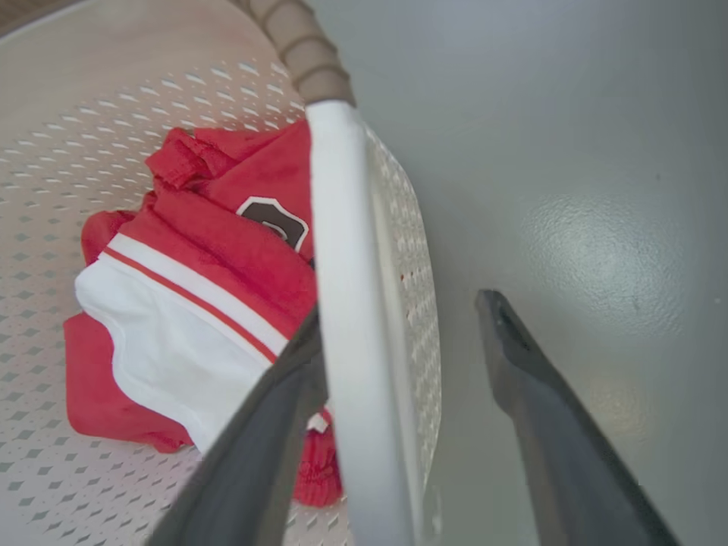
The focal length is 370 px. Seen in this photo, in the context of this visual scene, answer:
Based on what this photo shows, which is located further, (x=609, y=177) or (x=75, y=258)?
(x=75, y=258)

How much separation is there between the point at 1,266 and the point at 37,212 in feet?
0.12

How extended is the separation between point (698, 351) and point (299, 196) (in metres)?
0.21

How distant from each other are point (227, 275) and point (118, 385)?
0.10m

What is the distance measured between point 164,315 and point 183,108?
102 millimetres

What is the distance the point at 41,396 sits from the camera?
23.3cm

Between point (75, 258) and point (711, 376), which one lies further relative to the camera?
point (75, 258)

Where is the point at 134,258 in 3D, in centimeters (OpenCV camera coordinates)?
(-11.6, -0.7, 19.6)

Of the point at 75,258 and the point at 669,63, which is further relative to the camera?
the point at 75,258

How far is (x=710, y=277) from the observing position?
160 millimetres

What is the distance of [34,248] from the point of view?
0.753 feet

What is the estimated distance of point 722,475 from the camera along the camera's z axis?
0.16m

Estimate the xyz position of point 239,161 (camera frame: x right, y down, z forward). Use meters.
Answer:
(-0.066, -0.059, 0.203)

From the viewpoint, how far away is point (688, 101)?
0.519 feet

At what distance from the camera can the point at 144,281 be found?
0.19 m

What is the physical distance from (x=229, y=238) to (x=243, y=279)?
2.4cm

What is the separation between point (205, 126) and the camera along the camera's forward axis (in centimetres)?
20.0

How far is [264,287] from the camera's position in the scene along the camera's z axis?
0.604ft

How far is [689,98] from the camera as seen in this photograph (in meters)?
0.16

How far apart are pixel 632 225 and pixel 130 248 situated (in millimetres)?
255

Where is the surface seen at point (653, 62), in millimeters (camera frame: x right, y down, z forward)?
(139, -102, 162)
